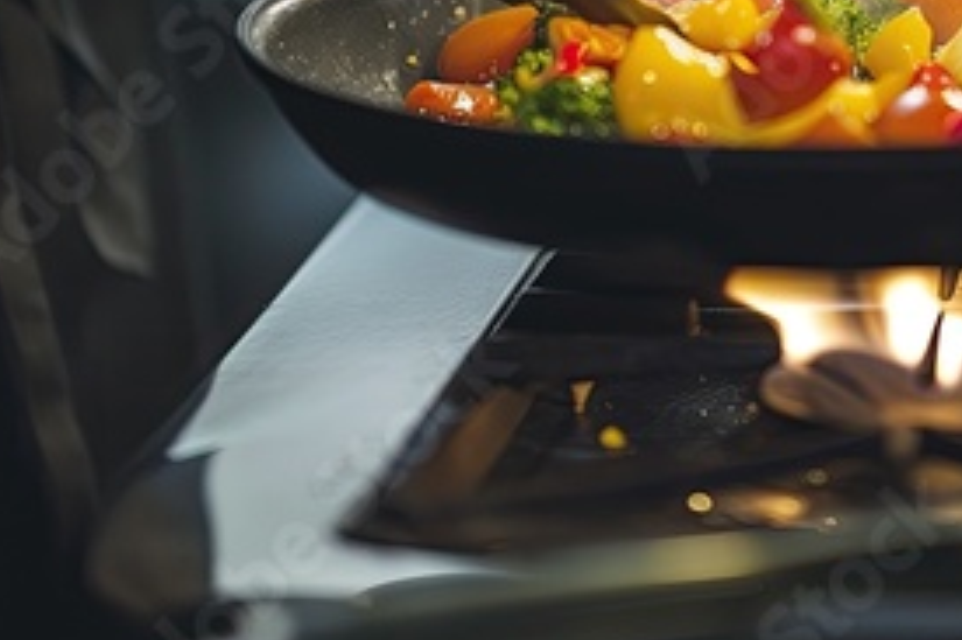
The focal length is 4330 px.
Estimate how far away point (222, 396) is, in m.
0.933
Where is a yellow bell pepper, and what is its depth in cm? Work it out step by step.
Location: (673, 92)
Endpoints: (624, 57), (739, 131)
Size in pixels = sqrt((739 - 624)^2 + (131 - 57)^2) = 137 px
Real size ≈ 3.1 cm
Distance = focal length * real size / size in pixels = 4330 * 3.1 / 137 = 98.0 cm
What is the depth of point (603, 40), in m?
1.037
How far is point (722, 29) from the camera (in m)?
1.044
